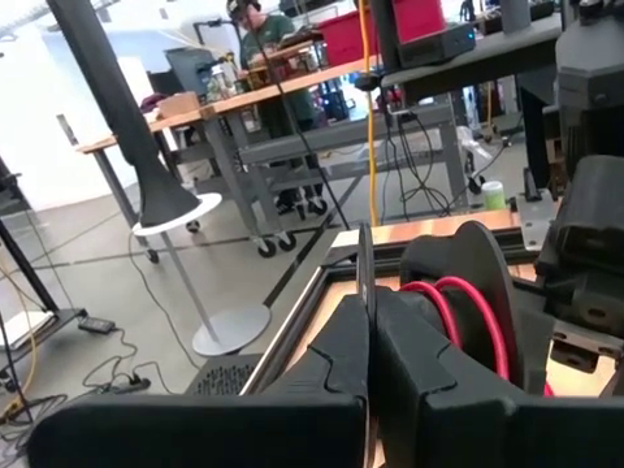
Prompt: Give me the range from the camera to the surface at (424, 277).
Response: Around 21.1 cm.

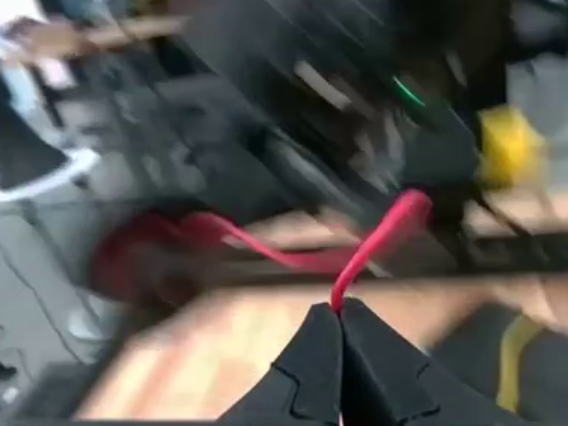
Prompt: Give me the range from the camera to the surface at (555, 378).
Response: Around 34.4 cm.

